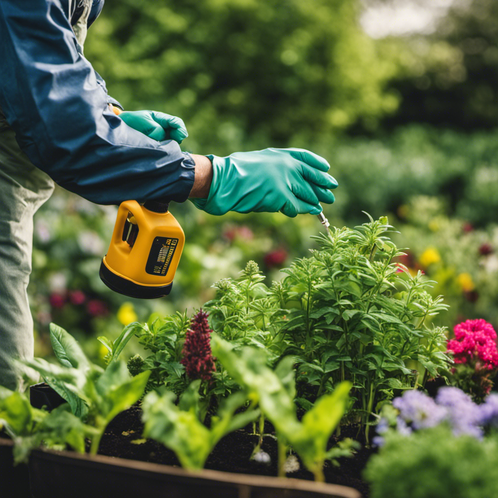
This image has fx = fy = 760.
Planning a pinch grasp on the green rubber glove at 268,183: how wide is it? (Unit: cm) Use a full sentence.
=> The breadth of the green rubber glove at 268,183 is about 9.9 centimetres.
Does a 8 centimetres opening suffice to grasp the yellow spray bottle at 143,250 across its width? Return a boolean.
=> False
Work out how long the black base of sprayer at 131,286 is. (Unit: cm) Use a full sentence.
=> At its longest, the black base of sprayer at 131,286 measures roughly 10.7 centimetres.
